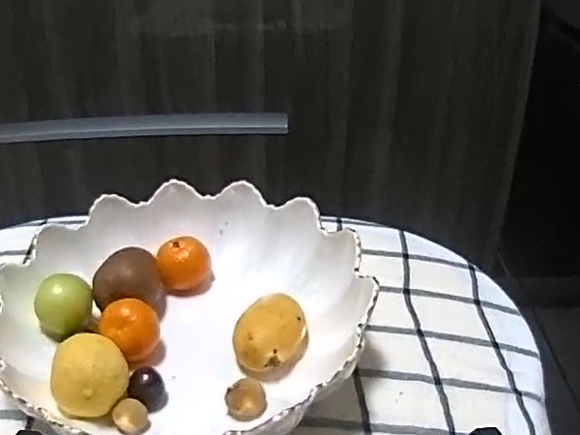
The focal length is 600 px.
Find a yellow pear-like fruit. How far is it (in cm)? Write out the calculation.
Pixel: (269, 333)
Endpoints: (240, 367), (301, 306)
Size in the image = sqrt((301 - 240)^2 + (367 - 306)^2) = 86 px
Physical size ≈ 6.3 cm
Depth = focal length * physical size / size in the image = 600 * 6.3 / 86 = 44.0 cm
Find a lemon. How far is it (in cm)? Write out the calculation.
Pixel: (87, 373)
Endpoints: (49, 377), (129, 377)
Size in the image = 129 - 49 = 80 px
Physical size ≈ 5.3 cm
Depth = focal length * physical size / size in the image = 600 * 5.3 / 80 = 39.8 cm
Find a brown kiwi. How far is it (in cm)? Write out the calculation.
Pixel: (128, 275)
Endpoints: (94, 274), (164, 284)
Size in the image = sqrt((164 - 94)^2 + (284 - 274)^2) = 71 px
Physical size ≈ 5.6 cm
Depth = focal length * physical size / size in the image = 600 * 5.6 / 71 = 47.3 cm
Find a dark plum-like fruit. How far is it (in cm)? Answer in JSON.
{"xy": [148, 388], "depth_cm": 39.5}
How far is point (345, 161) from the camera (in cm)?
101.7
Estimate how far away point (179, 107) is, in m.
0.967
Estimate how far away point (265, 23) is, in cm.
87.7
